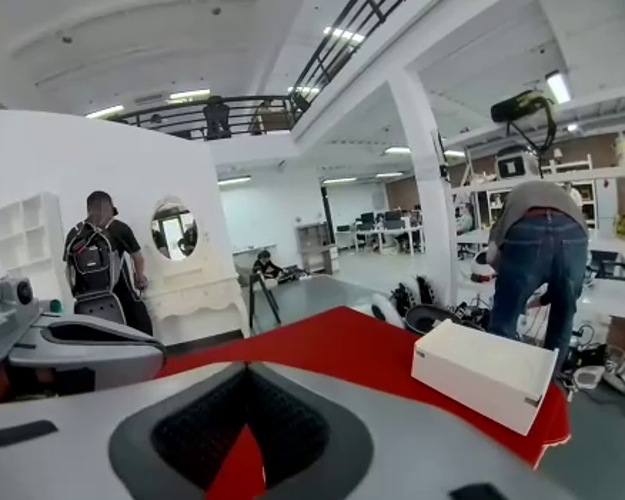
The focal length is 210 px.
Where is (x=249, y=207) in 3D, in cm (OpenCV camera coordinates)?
(-141.0, -97.7, 471.1)

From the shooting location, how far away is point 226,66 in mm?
4576

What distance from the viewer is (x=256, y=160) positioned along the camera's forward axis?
361.6 cm

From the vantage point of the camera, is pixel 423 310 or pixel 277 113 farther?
pixel 277 113

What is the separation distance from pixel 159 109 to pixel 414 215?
654.7cm

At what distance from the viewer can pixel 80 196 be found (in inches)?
48.85

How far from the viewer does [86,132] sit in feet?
4.075

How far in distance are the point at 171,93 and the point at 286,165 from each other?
431.9 cm

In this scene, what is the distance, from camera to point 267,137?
3.638 m

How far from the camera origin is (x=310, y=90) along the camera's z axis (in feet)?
11.586

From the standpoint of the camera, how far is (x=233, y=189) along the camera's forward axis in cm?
458.2

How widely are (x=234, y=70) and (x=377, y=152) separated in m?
4.440

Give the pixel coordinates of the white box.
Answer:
(484,375)

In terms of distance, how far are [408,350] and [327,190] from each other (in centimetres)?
575.6

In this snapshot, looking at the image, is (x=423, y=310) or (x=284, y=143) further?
(x=284, y=143)

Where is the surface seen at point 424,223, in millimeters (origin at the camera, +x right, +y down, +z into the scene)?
(1108, -259, 2123)

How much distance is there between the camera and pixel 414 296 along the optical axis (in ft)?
6.359
